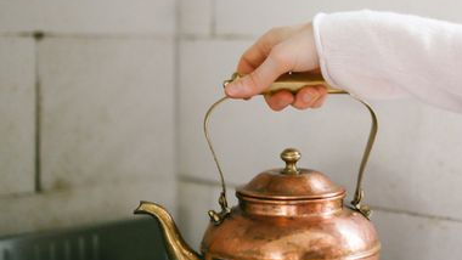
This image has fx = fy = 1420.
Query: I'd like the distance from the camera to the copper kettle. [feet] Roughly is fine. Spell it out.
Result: Five feet.
